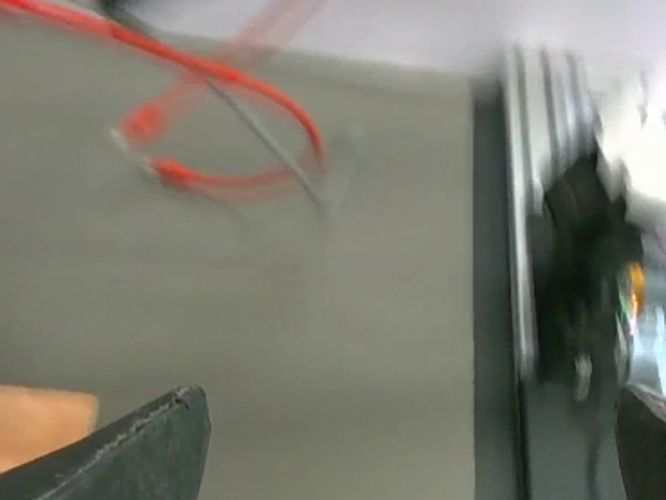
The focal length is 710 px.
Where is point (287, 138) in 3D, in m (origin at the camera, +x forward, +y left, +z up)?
(0.686, 0.041, 0.104)

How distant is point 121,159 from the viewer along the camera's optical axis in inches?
25.59

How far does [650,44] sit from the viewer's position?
756 mm

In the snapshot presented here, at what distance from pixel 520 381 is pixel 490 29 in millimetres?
407

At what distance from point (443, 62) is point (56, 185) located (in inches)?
16.32

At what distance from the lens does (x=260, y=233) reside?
0.61 meters

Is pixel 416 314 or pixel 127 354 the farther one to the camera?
pixel 416 314

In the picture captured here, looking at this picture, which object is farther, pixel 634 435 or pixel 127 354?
pixel 127 354

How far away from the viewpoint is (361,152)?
684 millimetres

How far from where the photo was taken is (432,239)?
2.052 ft

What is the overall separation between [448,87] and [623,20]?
19.7 cm

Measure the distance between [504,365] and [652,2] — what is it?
432 millimetres

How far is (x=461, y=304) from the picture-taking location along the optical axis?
1.918 feet

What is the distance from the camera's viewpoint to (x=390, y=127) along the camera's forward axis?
2.330ft

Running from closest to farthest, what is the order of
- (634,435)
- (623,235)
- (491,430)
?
1. (634,435)
2. (623,235)
3. (491,430)

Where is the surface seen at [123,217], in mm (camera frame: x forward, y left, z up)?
(611, 173, 26)

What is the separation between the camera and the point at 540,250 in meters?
0.61

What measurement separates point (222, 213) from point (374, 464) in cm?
25.6

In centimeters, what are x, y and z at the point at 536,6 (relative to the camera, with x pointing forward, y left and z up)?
(73.8, -21.3, 25.3)

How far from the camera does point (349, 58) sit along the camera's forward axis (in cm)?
76.9

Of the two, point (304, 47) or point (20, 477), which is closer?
point (20, 477)

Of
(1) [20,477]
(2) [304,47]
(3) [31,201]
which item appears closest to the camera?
(1) [20,477]

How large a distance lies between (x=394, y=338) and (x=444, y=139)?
241mm
